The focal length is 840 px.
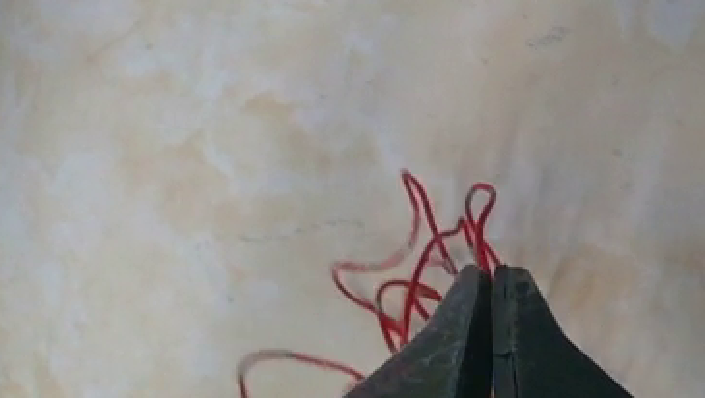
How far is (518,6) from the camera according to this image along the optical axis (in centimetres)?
20.9

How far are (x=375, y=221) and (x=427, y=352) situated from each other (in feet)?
0.454

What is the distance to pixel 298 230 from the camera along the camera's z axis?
0.257 meters

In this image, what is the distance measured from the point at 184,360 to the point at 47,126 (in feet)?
0.356

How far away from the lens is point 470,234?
0.219m

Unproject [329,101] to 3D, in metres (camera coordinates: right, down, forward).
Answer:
(-0.006, -0.029, 0.249)

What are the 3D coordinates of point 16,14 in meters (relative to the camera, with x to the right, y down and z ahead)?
(-0.126, -0.071, 0.348)

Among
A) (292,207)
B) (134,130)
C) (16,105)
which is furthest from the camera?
(16,105)

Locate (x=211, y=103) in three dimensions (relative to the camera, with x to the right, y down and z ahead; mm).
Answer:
(-43, -31, 281)

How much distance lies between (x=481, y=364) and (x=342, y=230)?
15.0cm

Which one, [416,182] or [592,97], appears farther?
[416,182]

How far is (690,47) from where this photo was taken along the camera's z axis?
181mm

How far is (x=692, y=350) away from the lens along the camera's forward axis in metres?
0.182

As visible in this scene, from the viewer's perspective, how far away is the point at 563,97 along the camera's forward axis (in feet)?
0.661

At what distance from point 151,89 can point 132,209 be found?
4.2 cm

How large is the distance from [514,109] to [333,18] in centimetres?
6.7

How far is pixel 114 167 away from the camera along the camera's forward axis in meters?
0.311

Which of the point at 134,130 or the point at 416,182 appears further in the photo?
the point at 134,130

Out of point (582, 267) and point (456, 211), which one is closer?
point (582, 267)

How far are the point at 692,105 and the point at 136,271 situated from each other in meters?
0.199

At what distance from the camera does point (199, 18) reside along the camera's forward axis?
0.931 feet

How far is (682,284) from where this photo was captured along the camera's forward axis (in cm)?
18.3

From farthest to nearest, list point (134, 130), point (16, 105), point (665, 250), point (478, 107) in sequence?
1. point (16, 105)
2. point (134, 130)
3. point (478, 107)
4. point (665, 250)
